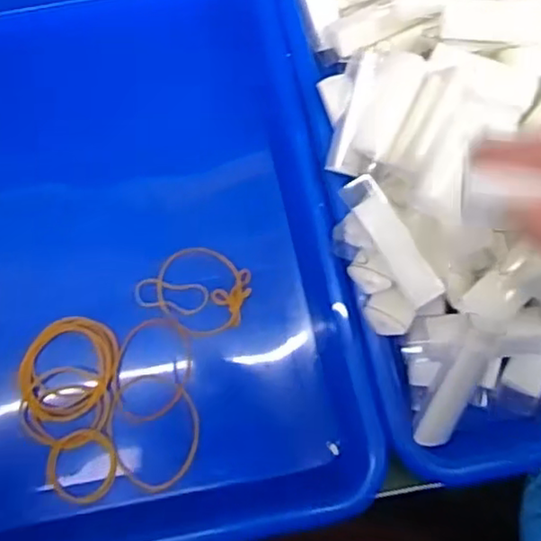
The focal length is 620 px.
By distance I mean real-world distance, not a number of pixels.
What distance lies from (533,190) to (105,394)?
0.764 feet

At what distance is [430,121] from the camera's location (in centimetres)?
30.8

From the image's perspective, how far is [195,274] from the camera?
345 mm

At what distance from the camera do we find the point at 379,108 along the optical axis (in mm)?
312

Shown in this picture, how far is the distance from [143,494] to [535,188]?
0.242 m

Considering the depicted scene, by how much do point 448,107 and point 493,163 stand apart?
12.1 cm

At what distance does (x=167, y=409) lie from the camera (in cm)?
33.8

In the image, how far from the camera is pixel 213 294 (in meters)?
0.345

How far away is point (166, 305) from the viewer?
34.3cm

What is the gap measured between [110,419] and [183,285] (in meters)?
0.078

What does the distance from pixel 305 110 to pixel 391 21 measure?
7.1 cm

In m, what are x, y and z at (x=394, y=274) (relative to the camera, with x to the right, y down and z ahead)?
(0.058, 0.000, 0.307)

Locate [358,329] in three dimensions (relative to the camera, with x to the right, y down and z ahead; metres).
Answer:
(0.043, 0.027, 0.329)

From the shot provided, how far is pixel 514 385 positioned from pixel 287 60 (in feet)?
0.679

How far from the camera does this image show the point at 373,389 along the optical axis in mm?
326

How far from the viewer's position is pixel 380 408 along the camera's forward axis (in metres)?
0.324

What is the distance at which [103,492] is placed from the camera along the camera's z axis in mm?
329

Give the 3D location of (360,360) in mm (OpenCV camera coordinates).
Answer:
(43, 42, 327)
